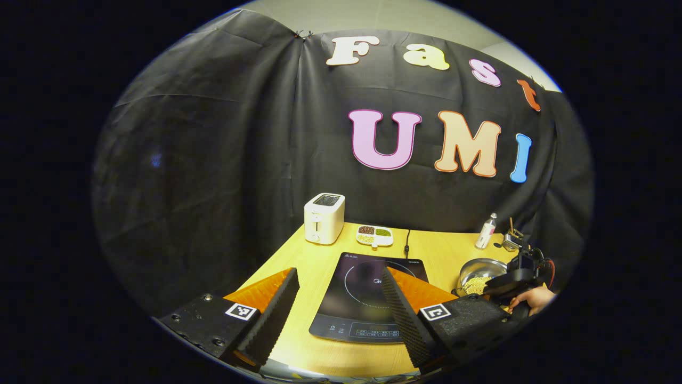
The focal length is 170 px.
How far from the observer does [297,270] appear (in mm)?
472

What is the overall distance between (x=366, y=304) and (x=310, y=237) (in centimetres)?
36.8

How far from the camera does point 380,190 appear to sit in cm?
73.3

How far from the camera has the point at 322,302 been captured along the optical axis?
335mm

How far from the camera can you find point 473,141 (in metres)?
0.542

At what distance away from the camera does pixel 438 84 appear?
1.684ft

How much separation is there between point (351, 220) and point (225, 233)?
1.878ft

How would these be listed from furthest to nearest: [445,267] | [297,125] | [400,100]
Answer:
[297,125] > [400,100] > [445,267]

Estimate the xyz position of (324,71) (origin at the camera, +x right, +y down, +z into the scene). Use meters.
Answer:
(-0.090, -0.717, 0.648)

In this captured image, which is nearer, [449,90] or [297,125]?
[449,90]

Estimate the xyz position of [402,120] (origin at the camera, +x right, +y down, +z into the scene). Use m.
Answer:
(0.247, -0.348, 0.614)

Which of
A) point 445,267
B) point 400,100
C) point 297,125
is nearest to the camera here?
point 445,267

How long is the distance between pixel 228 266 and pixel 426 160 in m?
0.982

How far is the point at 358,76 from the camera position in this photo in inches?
23.94

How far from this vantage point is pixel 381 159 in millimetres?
694

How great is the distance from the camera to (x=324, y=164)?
0.776 metres

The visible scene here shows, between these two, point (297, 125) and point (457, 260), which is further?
point (297, 125)

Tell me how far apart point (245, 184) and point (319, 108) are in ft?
1.710

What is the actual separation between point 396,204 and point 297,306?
1.970 ft

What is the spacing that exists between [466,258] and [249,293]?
28.61 inches

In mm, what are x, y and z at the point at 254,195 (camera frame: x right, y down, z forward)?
(-398, 3, 698)

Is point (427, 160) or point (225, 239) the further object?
point (427, 160)

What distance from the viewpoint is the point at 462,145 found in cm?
56.4
